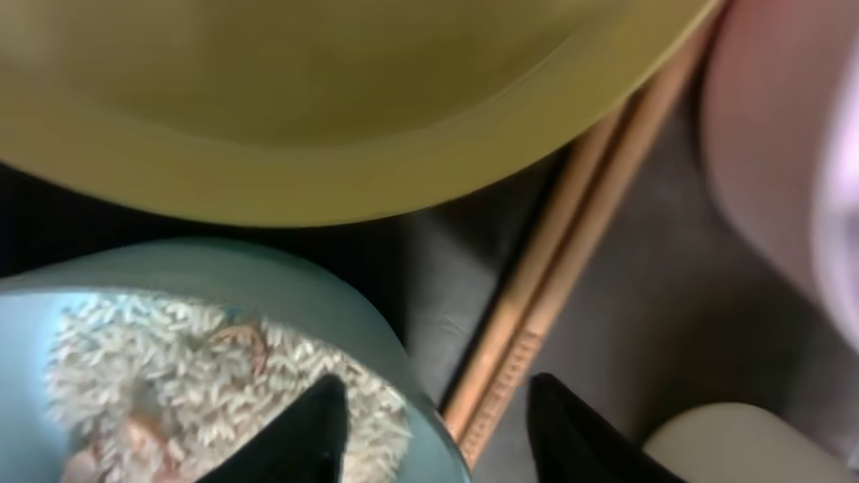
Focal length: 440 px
> Would moving the gripper 2.4 inches in its pointing direction leave it still before the chopsticks?
A) Yes B) No
B
> Would moving the gripper 1.2 inches in its pointing direction leave it still before the rice?
A) Yes B) No
B
> I'm teleoperating. How do I nudge the gripper in its own frame to get to the light blue bowl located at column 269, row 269?
A) left: 1.3 inches, then up: 1.1 inches, then forward: 0.3 inches B) right: 1.3 inches, then up: 1.1 inches, then forward: 0.3 inches C) left: 1.3 inches, then down: 1.1 inches, then forward: 0.3 inches D) right: 1.3 inches, then down: 1.1 inches, then forward: 0.3 inches
A
> The chopsticks: lateral and vertical shift needed to align the TCP?
A) right: 1.4 inches, then up: 0.8 inches B) left: 1.4 inches, then up: 0.8 inches
A
> For alignment with the rice, is a rightward move of the end effector required?
A) No B) Yes
A
